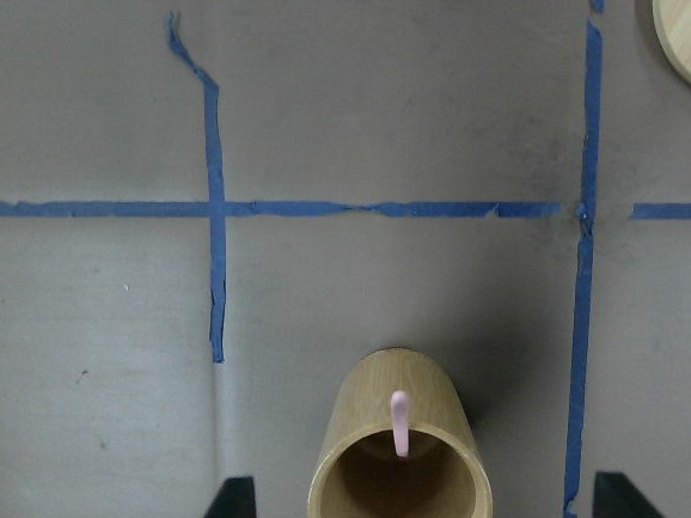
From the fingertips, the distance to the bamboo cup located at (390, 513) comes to 0.163 metres.
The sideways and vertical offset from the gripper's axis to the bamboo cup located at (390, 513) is 0.007 metres left and 0.081 metres down.
